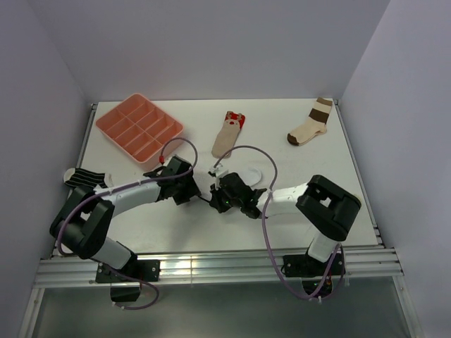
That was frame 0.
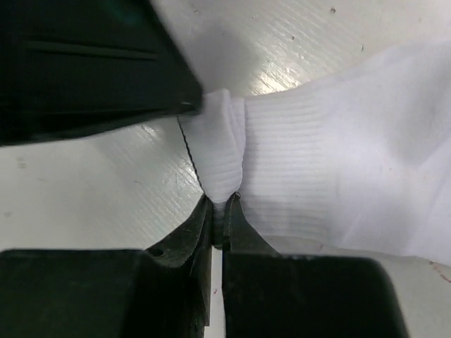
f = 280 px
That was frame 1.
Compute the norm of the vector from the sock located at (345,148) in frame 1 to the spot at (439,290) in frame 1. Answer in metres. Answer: The distance is about 0.082 m.
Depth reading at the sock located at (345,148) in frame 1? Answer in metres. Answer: Estimated at 0.136 m.
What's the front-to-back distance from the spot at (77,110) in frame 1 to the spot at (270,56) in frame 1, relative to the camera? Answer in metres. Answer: 0.065 m.
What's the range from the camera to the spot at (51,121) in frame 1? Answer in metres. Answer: The depth is 0.074 m.
